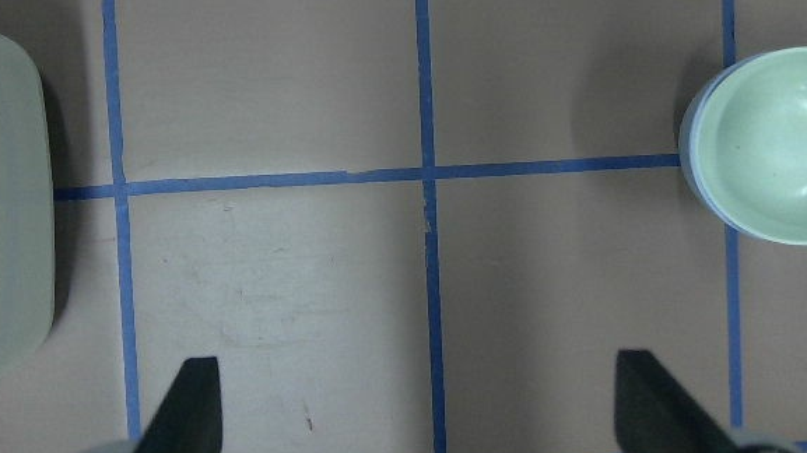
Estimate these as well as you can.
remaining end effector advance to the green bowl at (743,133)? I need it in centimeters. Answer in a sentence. Ignoring sideways offset, the green bowl at (743,133) is ahead of the fingertips along the tool axis by 34.4 centimeters.
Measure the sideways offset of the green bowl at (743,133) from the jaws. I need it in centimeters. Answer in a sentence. I need to move sideways to line up with the green bowl at (743,133), and the move is 28.2 centimeters to the right.
